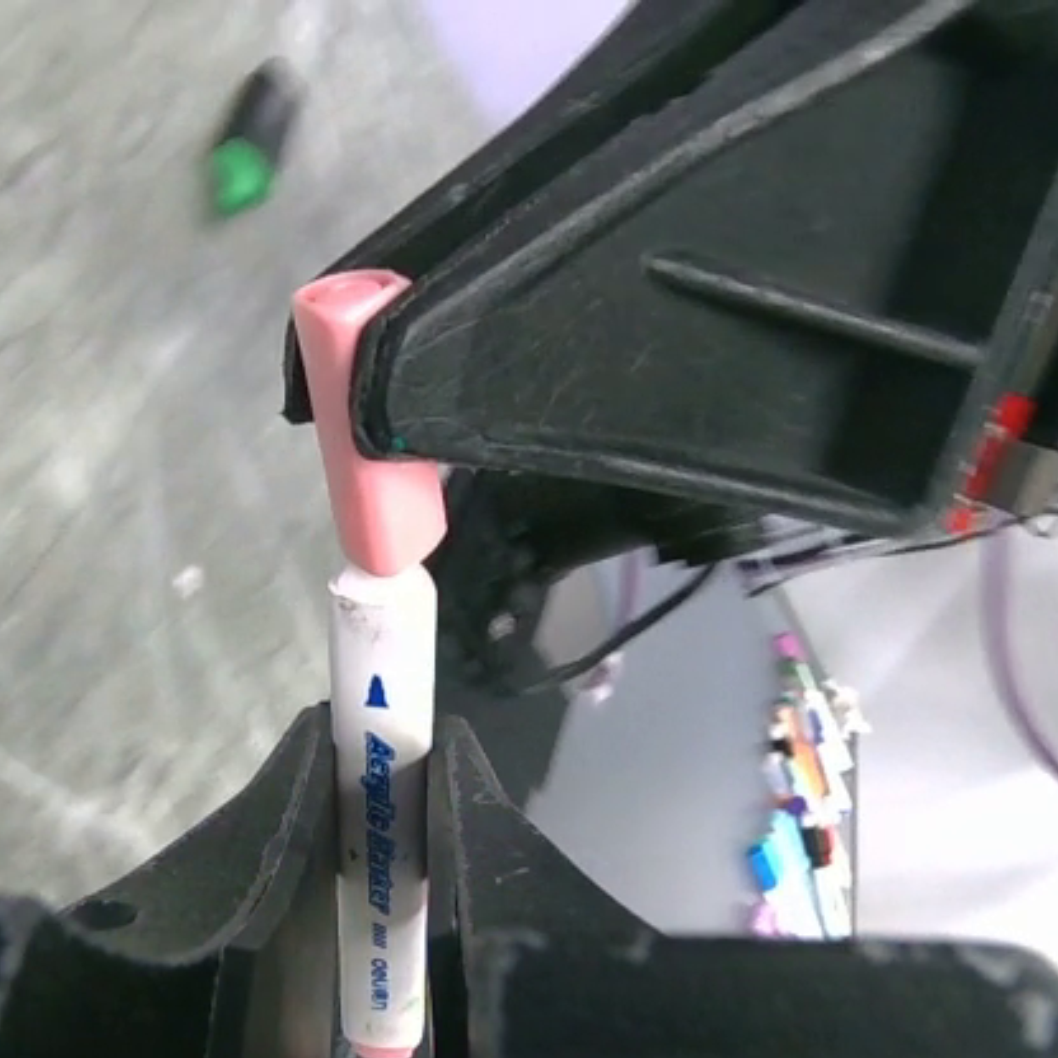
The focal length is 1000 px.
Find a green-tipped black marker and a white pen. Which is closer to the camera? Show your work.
Green-tipped black marker: pixel (247, 151), depth ~ 39.0 cm
White pen: pixel (382, 502), depth ~ 10.7 cm
Depths: 10.7 < 39.0
Closer to the camera: white pen
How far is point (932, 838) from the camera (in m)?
1.130
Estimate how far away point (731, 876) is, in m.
0.633
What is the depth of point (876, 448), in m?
0.128
